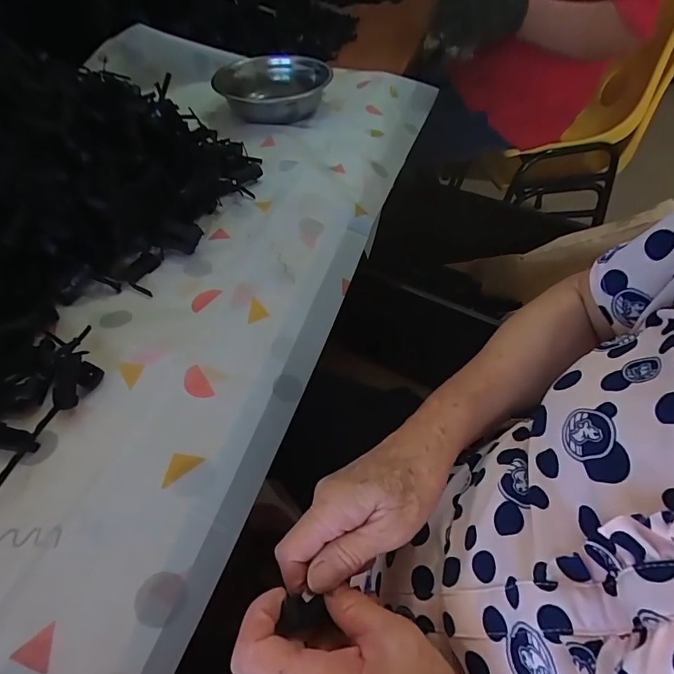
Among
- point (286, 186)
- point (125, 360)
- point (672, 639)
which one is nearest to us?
point (672, 639)

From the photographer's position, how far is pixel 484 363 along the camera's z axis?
0.326 meters

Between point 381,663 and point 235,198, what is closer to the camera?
point 381,663

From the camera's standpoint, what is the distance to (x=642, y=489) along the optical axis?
189 mm

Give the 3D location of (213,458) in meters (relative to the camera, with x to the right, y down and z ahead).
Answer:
(-0.102, 0.100, 0.342)

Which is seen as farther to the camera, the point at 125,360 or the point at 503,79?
the point at 503,79

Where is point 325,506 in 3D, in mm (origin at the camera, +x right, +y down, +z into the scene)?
(-7, 101, 248)

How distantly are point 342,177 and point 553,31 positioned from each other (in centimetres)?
52.8

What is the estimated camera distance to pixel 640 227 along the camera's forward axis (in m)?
0.877

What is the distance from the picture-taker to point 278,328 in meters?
0.433

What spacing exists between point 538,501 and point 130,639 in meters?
0.266

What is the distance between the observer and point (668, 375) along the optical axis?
0.677ft

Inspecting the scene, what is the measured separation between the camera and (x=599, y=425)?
22.0 centimetres

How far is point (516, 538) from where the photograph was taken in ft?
0.730

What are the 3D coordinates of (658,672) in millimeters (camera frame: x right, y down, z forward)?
(116, 121, 150)

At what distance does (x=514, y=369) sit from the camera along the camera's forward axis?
0.311m

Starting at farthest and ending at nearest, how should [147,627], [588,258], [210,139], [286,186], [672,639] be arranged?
[588,258] → [210,139] → [286,186] → [147,627] → [672,639]

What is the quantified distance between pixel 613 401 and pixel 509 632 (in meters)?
0.129

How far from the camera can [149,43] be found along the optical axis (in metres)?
0.802

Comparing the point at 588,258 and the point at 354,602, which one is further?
the point at 588,258

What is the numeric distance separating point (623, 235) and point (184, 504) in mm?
995

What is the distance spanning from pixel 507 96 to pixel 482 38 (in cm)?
12.1

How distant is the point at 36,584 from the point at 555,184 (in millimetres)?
1215
